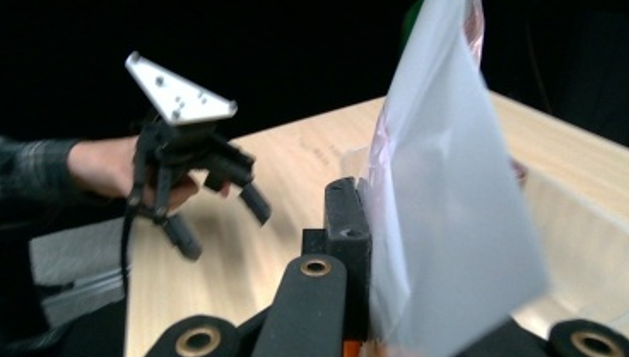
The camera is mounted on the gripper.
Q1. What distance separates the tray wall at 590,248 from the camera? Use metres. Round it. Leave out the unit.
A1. 0.27

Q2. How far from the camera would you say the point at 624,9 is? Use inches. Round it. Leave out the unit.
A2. 42

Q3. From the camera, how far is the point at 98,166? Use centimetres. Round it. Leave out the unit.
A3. 36

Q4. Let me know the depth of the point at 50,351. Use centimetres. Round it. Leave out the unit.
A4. 39

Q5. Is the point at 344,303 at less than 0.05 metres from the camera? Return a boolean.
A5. False

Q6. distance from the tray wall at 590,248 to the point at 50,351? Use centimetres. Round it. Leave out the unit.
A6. 51

